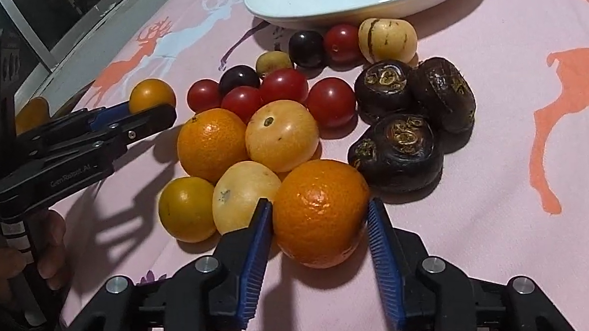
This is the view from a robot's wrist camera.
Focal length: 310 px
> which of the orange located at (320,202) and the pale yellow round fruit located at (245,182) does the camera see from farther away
The pale yellow round fruit.
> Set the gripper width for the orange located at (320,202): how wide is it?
0.035 m.
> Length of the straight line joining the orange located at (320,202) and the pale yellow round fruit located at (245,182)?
0.047 m.
